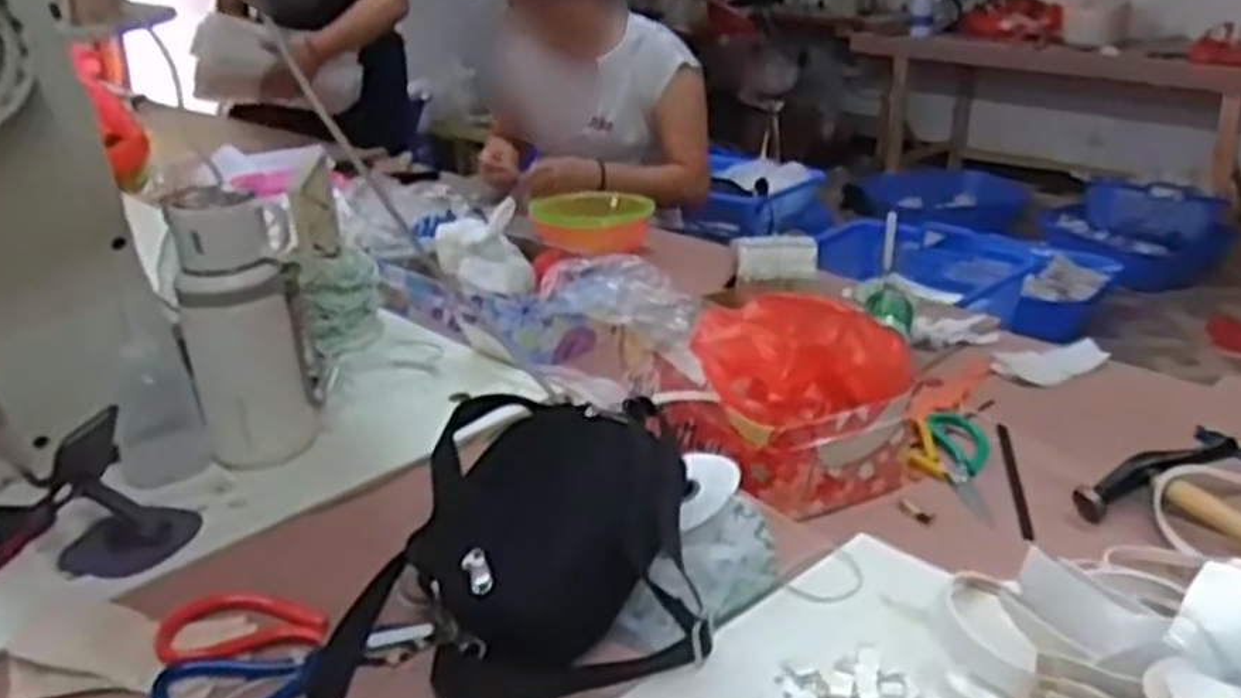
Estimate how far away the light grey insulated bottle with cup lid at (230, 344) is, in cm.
84.9
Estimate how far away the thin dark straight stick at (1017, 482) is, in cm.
102.6
